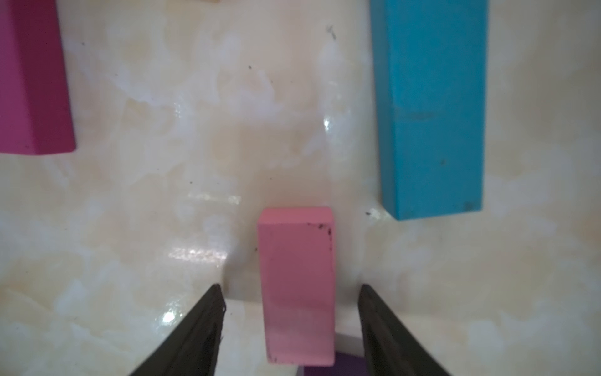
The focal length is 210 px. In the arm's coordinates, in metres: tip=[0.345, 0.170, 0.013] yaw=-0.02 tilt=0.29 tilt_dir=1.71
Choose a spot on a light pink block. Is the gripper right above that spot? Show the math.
Light pink block: at (298, 286)
Where the gripper would land: (295, 302)
Gap right in the picture ≈ 0.002 m
Gap up in the picture ≈ 0.019 m
Picture right, in the arm's axes = (cos(yaw), sin(yaw)) = (cos(-0.02), sin(-0.02)) = (1.000, -0.020)
Picture up, in the arm's axes = (-sin(yaw), cos(yaw)) = (0.020, 1.000)
Move = gap right * picture right + gap up * picture up = 0.002 * (1.000, -0.020) + 0.019 * (0.020, 1.000) = (0.002, 0.019) m
Target = tip + move = (0.345, 0.170) + (0.002, 0.019) = (0.347, 0.189) m
Distance to move = sqrt(0.002^2 + 0.019^2) = 0.019 m
Lined up (within 0.02 m)? 0.019 < 0.02, so yes
